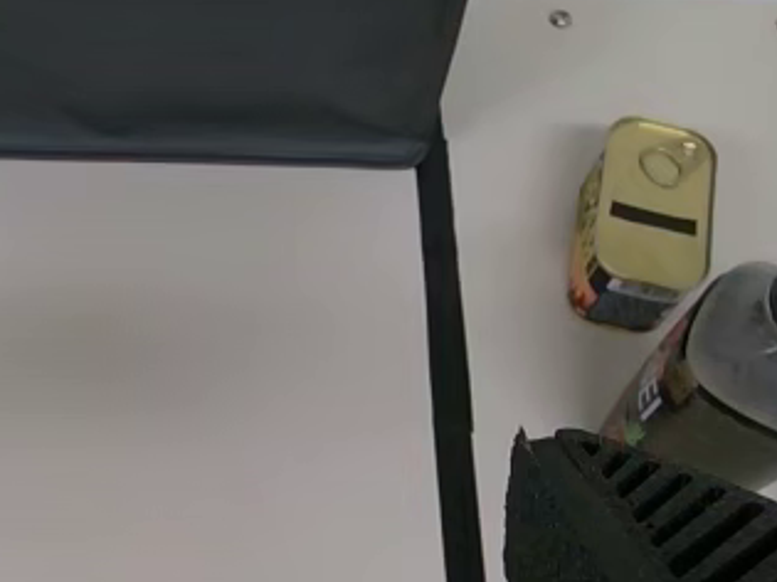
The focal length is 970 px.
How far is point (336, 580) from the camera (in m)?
0.441
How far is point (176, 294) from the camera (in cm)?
50.1
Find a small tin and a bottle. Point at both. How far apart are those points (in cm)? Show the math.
Small tin: pixel (647, 200), depth: about 47.4 cm
Bottle: pixel (756, 381), depth: about 34.2 cm
Gap in the image plane: about 9.2 cm
Depth gap = 47.4 - 34.2 = 13.2 cm
Distance = sqrt(gap in the image plane^2 + depth gap^2) = sqrt(9.2^2 + 13.2^2) = 16.1 cm
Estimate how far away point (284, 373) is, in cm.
48.3
